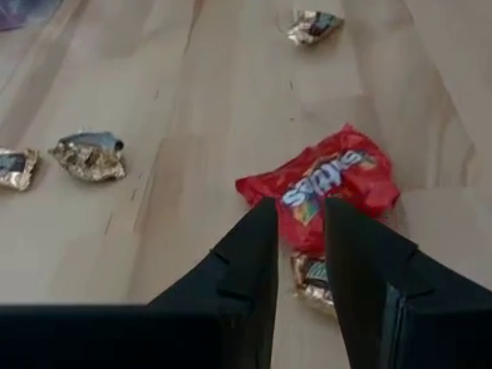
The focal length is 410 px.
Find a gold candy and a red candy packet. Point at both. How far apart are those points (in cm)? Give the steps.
Gold candy: pixel (85, 151), depth ~ 24.8 cm
Red candy packet: pixel (339, 168), depth ~ 19.8 cm
Difference across the image ~ 14.5 cm
Depth difference = 24.8 - 19.8 = 5.0 cm
Distance = sqrt(difference across the image**2 + depth difference**2) = sqrt(14.5**2 + 5.0**2) = 15.3 cm
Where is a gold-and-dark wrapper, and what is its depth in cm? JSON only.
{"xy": [5, 166], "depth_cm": 26.0}
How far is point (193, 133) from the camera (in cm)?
26.7
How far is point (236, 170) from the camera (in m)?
0.239
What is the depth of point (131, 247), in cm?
21.5
